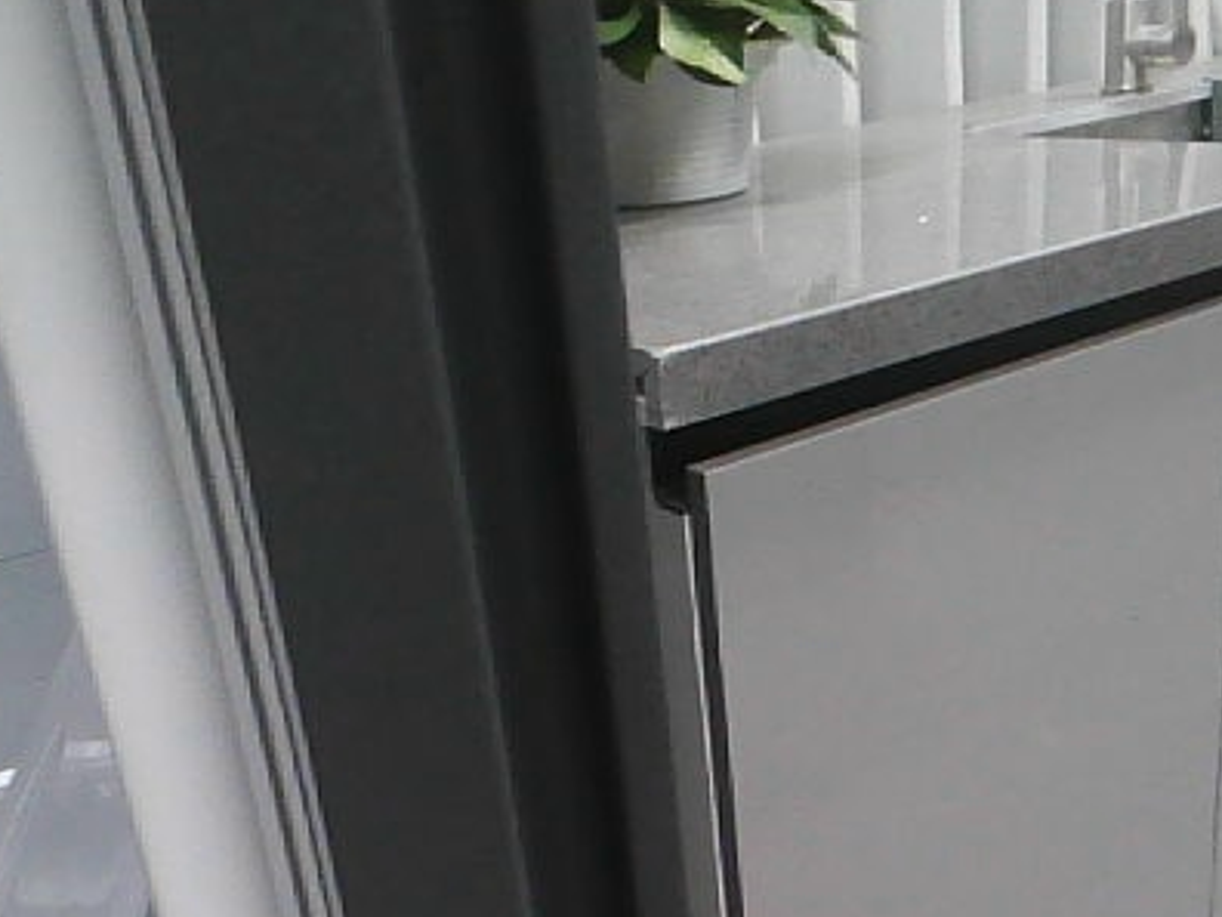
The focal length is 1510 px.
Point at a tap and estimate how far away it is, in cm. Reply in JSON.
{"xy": [1134, 41], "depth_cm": 156.0}
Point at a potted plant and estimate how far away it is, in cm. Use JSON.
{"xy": [689, 26], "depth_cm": 101.1}
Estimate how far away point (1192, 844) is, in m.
1.12
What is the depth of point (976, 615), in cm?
90.3
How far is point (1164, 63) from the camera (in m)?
1.56
